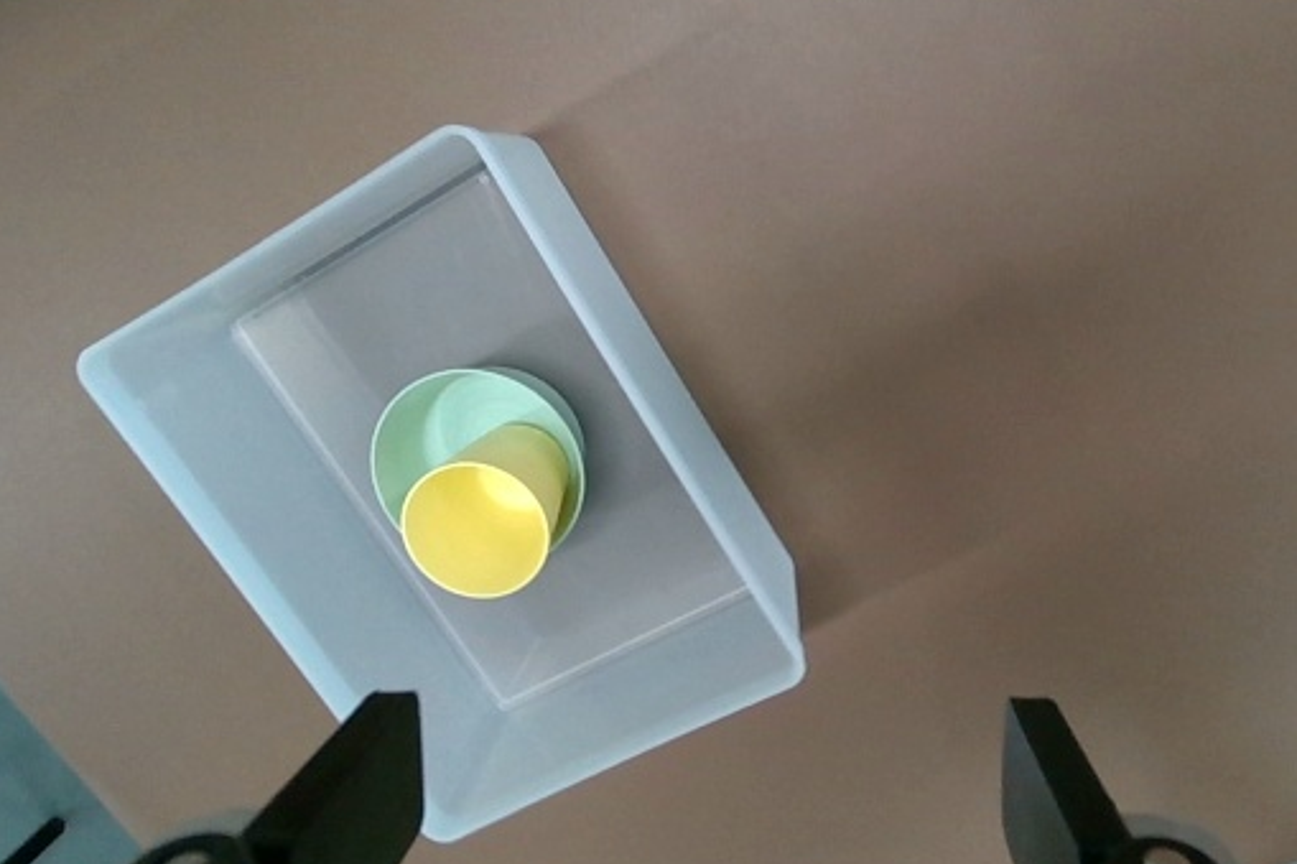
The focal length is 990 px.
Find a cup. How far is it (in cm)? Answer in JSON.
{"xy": [487, 523], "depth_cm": 52.0}
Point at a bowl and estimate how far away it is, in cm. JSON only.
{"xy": [457, 419], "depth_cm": 58.7}
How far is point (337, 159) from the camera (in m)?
0.551
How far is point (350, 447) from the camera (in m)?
0.599
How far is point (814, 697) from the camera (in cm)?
62.4
